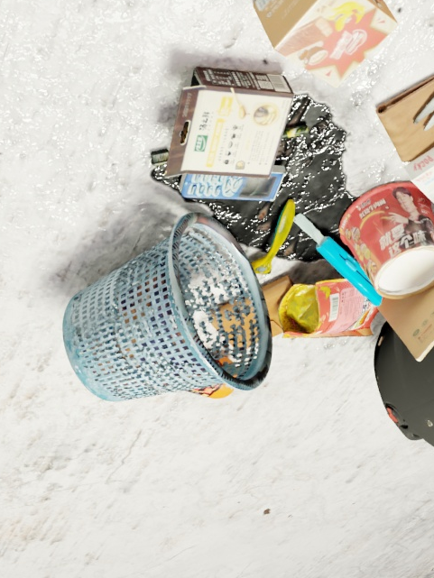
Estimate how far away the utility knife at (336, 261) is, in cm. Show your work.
Opposite edges: (295, 215), (381, 300)
Actual size across the view: about 16.8 cm
Size in the image = sqrt((381 - 295)^2 + (300 - 215)^2) = 121 px
Focal length: about 830 px
Distance = focal length * actual size / size in the image = 830 * 16.8 / 121 = 115.2 cm
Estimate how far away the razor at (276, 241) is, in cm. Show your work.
Opposite edges: (295, 203), (255, 273)
Actual size across the view: about 10.7 cm
Size in the image = sqrt((295 - 255)^2 + (273 - 203)^2) = 81 px
Distance = focal length * actual size / size in the image = 830 * 10.7 / 81 = 109.6 cm
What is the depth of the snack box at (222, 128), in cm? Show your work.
Opposite edges: (174, 122), (286, 122)
Actual size across the view: about 12.1 cm
Size in the image = 286 - 174 = 112 px
Distance = focal length * actual size / size in the image = 830 * 12.1 / 112 = 89.7 cm
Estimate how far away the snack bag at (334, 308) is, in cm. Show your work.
Opposite edges: (277, 311), (377, 308)
Actual size across the view: about 14.9 cm
Size in the image = sqrt((377 - 277)^2 + (311 - 308)^2) = 100 px
Distance = focal length * actual size / size in the image = 830 * 14.9 / 100 = 123.7 cm
